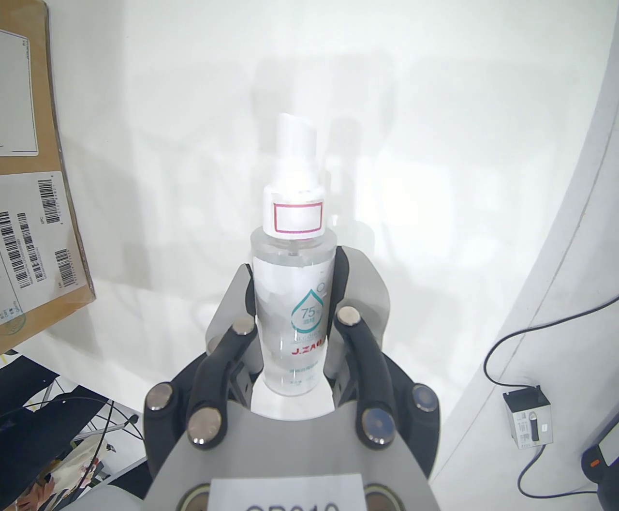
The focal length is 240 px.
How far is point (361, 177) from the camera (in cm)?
12.1
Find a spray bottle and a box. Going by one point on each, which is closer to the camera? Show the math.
Spray bottle: pixel (293, 247), depth ≈ 9.1 cm
Box: pixel (63, 286), depth ≈ 18.1 cm
Depths: 9.1 < 18.1
Closer: spray bottle
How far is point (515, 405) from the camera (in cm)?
74.1
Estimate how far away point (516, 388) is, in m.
0.75
